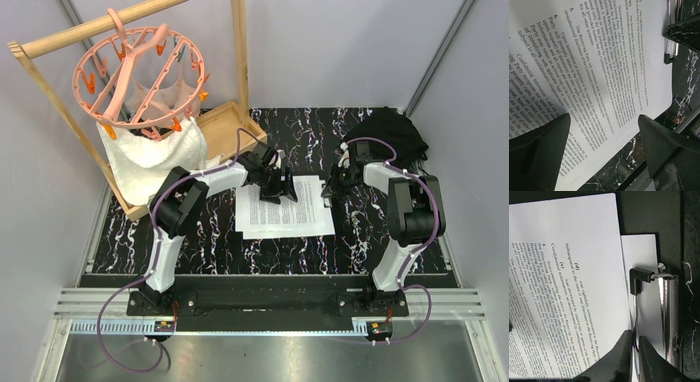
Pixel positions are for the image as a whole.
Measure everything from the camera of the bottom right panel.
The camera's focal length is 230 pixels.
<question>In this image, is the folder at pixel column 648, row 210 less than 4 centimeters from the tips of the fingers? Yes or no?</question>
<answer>no</answer>
